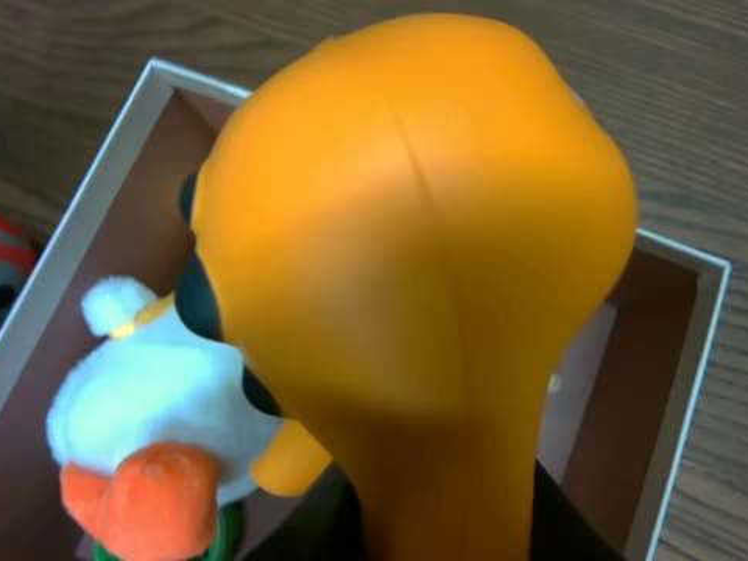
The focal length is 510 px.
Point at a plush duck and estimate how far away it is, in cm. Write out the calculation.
Location: (158, 430)
Opposite edges: (72, 370), (235, 499)
Size in pixels = √((235 − 72)² + (499 − 370)²) = 208 px
Real size ≈ 6.8 cm
Distance = focal length × real size / size in pixels = 510 × 6.8 / 208 = 16.7 cm
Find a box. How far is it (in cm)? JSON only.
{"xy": [617, 410], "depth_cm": 18.7}
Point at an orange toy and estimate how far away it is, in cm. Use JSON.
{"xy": [413, 215], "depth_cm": 5.9}
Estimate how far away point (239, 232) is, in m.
0.061
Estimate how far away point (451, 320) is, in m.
0.061
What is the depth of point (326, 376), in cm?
6.3
